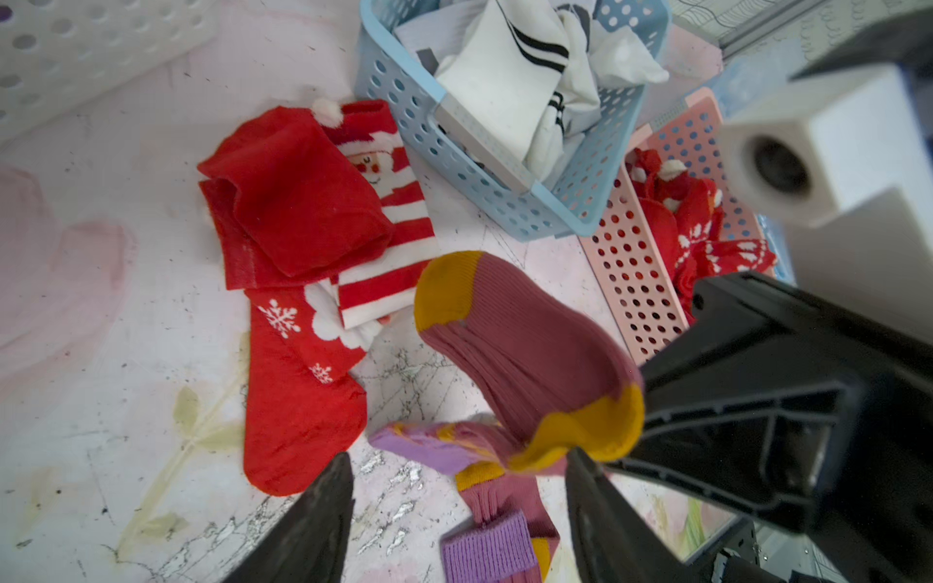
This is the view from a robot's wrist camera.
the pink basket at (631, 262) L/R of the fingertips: Right
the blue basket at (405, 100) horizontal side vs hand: Left
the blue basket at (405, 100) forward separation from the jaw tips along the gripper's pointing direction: 19.5 cm
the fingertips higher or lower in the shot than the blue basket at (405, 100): Lower
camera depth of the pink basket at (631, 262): 32.7 cm
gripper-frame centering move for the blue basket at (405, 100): 3.8 cm to the left / 9.2 cm up
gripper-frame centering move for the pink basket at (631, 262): 17.1 cm to the right / 4.2 cm down
